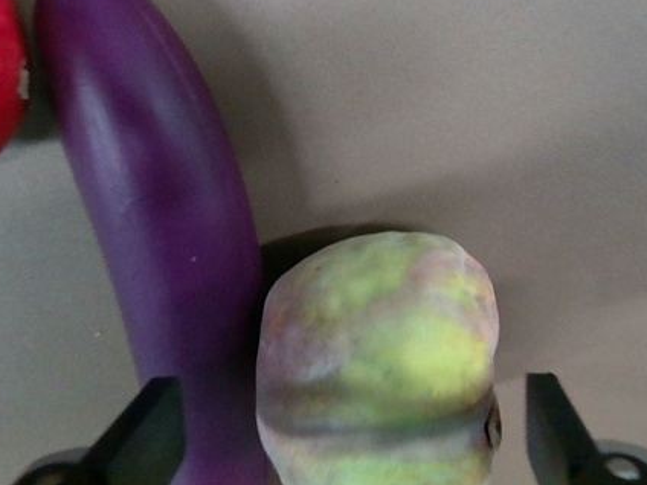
Operator: Which way across the photo must the eggplant be dragged so that it reaches the peach? Answer right or left.
Robot: right
Operator: In the displayed image, does the peach lie down or up relative to the eggplant?
Robot: down
